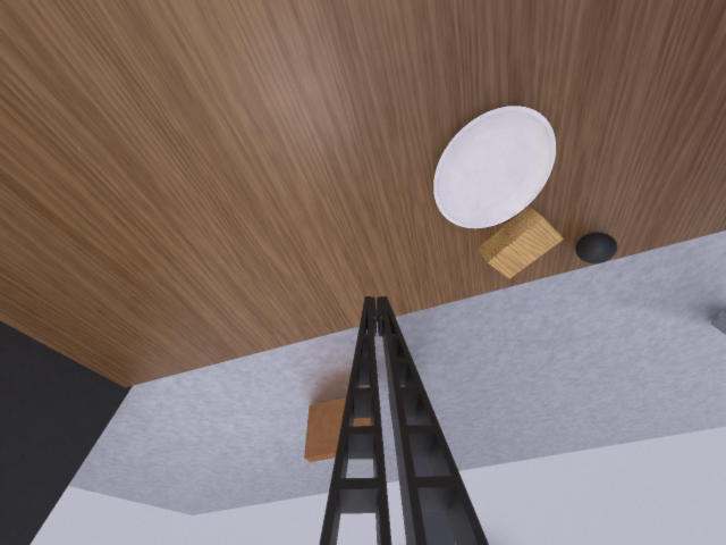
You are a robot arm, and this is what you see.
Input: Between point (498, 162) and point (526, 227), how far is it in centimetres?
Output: Around 8.7 cm
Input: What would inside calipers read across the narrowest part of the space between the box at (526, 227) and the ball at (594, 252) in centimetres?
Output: Around 4.8 cm
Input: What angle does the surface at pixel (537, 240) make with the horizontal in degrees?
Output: Around 0°
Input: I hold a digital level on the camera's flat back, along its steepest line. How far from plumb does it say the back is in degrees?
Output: Around 51°
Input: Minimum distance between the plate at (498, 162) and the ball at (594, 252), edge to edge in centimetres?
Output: Around 10.8 cm
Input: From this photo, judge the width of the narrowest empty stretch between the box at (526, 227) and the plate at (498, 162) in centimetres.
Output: Around 1.0 cm
